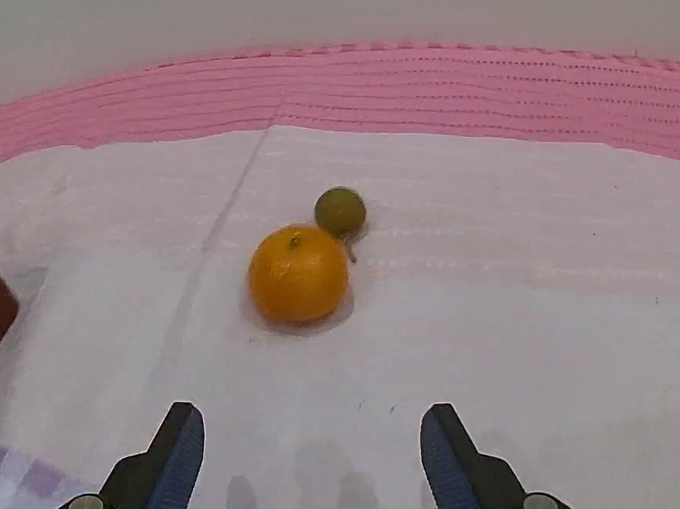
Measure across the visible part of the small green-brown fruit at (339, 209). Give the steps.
Actual size: about 2.4 cm
Endpoints: (320, 196), (363, 226)
Apparent size = sqrt((363 - 320)^2 + (226 - 196)^2) = 52 px
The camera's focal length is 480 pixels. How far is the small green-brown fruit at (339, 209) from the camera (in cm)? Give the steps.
Distance = focal length * actual size / apparent size = 480 * 2.4 / 52 = 22.2 cm
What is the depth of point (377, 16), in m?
0.371
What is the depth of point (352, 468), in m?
0.154
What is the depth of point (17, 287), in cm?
23.5
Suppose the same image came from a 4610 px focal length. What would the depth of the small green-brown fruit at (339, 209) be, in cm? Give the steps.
Distance = focal length * actual size / apparent size = 4610 * 2.4 / 52 = 212.8 cm
